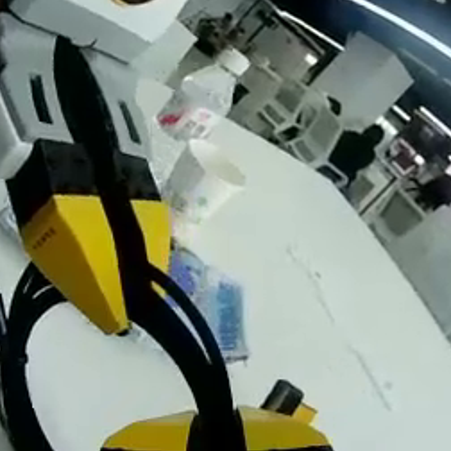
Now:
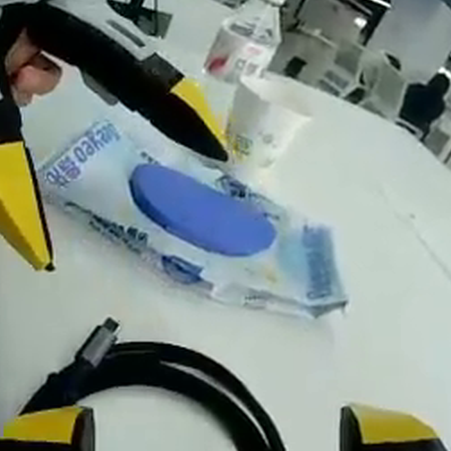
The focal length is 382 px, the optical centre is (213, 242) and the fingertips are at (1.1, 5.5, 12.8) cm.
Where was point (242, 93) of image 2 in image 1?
[187, 155]
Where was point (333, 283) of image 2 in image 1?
[239, 338]
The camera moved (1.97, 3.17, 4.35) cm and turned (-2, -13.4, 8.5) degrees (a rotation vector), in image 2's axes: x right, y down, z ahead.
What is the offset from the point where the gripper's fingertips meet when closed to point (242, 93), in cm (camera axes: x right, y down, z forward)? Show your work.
In image 1: (187, 155)
Lens distortion: too large to triangulate
Depth ~ 29.8 cm
Right of the camera ~ 2.4 cm
Down from the camera ~ -12.3 cm
Offset = (right, down, depth) - fingertips = (2.4, -12.3, 29.8) - (1.1, 5.5, 12.8) = (1.3, -17.8, 17.0) cm
Between the fingers? no
